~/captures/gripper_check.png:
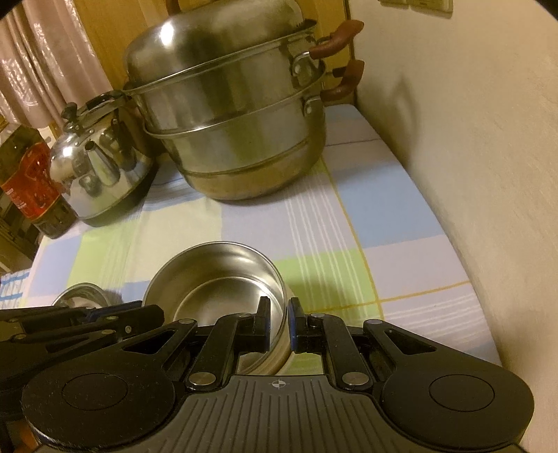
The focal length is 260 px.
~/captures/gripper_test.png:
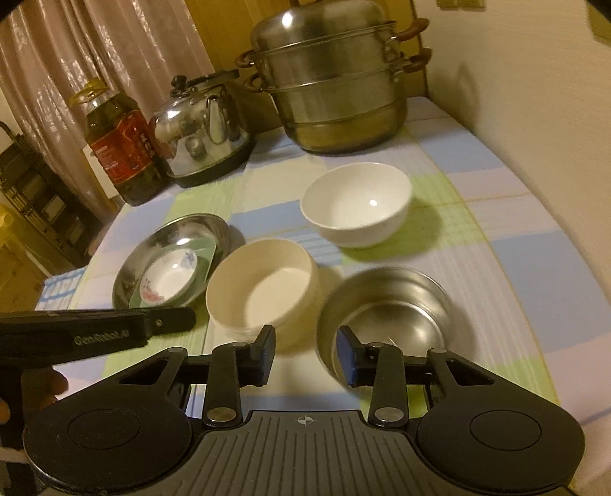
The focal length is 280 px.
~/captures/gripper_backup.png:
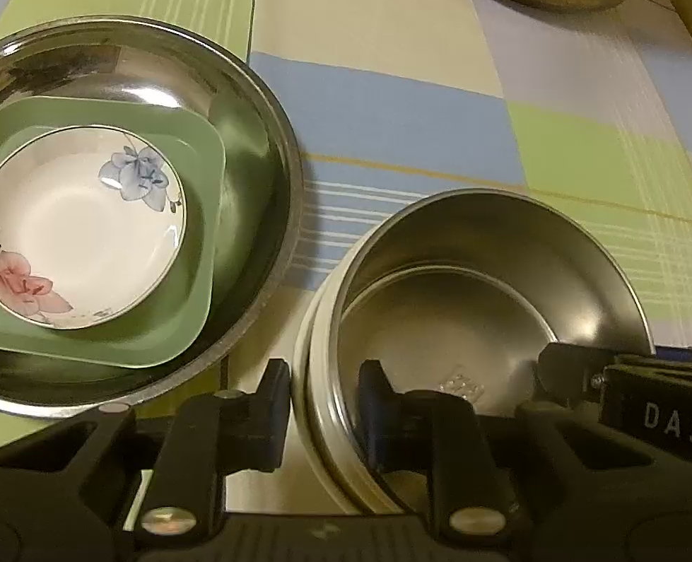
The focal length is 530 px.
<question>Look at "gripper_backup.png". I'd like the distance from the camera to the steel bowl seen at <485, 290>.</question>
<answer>0.196 m.</answer>
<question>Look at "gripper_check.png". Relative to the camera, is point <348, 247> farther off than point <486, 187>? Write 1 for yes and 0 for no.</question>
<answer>1</answer>
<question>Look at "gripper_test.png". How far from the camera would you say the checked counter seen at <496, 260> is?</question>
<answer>0.265 m.</answer>
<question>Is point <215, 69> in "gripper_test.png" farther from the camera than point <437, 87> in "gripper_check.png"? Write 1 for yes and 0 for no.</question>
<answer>1</answer>
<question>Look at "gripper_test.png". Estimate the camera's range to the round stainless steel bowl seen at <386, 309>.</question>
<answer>0.265 m.</answer>
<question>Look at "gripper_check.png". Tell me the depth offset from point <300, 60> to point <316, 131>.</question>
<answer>0.106 m.</answer>
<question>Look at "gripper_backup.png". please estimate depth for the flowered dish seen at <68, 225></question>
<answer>0.227 m.</answer>
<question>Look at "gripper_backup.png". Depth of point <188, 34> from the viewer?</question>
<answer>0.253 m.</answer>
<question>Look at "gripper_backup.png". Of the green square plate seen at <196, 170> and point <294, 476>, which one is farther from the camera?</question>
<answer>The green square plate seen at <196, 170>.</answer>
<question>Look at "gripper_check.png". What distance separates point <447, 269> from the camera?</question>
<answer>0.262 m.</answer>
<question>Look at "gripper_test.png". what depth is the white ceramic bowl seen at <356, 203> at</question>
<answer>0.347 m.</answer>
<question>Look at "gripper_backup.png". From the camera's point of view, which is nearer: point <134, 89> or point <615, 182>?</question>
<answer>Point <134, 89>.</answer>
